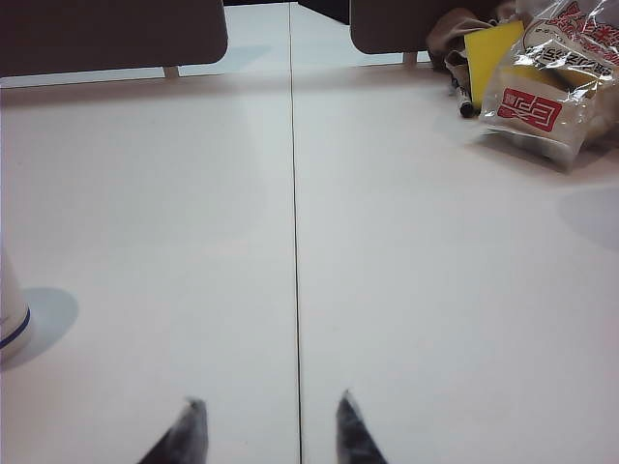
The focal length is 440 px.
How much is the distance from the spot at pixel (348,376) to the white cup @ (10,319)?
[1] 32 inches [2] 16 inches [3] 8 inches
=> 3
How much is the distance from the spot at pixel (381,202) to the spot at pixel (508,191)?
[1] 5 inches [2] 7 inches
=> 1
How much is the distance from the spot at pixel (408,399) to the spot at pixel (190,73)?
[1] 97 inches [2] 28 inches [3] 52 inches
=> 2
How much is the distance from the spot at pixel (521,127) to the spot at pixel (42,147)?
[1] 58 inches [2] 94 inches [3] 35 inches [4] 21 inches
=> 4
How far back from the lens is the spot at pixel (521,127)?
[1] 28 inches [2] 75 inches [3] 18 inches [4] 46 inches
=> 3
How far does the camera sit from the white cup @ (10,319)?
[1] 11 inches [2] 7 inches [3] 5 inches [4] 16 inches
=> 1
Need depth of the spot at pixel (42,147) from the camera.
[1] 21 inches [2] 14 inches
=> 1
